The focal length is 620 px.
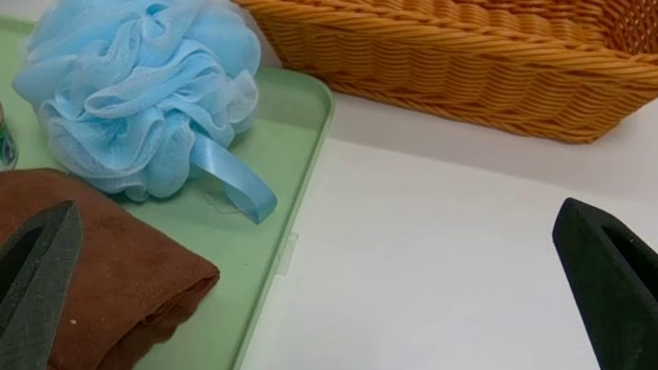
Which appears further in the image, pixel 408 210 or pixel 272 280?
pixel 408 210

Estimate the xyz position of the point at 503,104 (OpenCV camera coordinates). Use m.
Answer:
(0.108, -0.049, 0.410)

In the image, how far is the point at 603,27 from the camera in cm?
49.4

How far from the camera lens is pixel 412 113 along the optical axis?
1.439ft

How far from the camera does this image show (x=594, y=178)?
16.12 inches

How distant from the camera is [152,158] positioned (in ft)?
1.053

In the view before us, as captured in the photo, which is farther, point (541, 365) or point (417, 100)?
point (417, 100)

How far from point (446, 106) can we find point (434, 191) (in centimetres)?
6.8

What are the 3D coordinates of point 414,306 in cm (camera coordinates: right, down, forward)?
(4.5, 6.6, 33.6)

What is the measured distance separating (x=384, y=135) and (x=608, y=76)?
0.440 ft

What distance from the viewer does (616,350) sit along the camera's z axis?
0.324ft

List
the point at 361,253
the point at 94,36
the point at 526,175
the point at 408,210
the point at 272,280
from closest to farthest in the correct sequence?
the point at 94,36
the point at 272,280
the point at 361,253
the point at 408,210
the point at 526,175

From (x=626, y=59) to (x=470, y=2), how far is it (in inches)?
7.36

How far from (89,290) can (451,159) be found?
0.246 m

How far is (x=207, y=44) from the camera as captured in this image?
330 millimetres

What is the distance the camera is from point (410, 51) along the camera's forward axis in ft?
1.256

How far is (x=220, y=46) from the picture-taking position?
33.4 centimetres

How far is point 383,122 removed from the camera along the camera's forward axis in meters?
0.432

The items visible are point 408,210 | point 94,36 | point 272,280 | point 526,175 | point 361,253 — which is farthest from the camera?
point 526,175

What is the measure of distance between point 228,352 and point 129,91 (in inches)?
5.46

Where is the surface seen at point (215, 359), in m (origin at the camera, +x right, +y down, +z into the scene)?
(-0.058, 0.088, 0.304)

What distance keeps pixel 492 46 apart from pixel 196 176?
0.182 metres

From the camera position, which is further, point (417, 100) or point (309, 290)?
point (417, 100)
